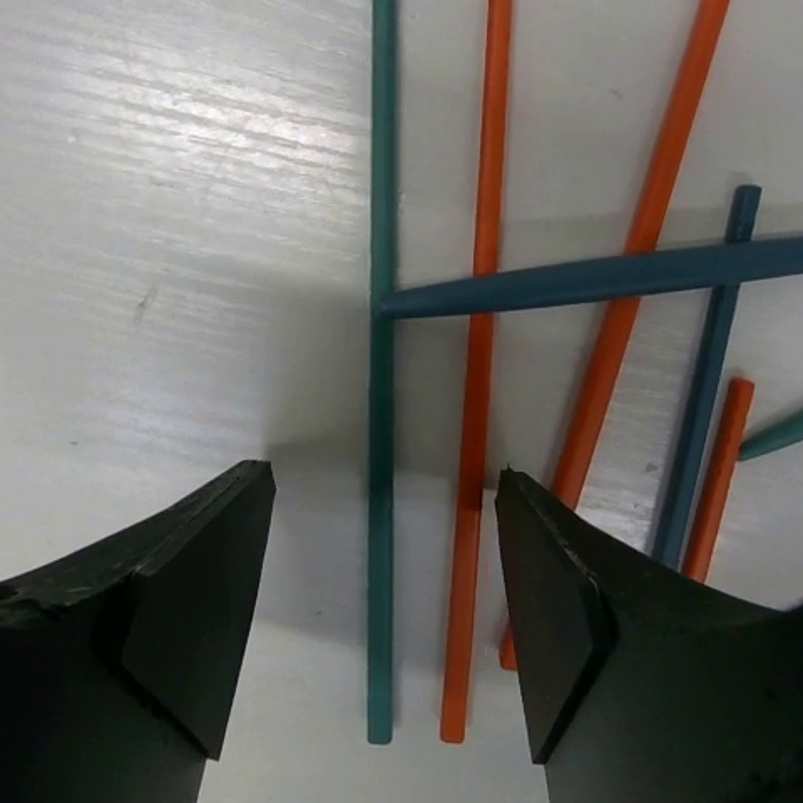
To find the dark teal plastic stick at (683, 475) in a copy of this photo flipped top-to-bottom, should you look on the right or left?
Right
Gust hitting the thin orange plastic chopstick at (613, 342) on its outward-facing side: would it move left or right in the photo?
Left
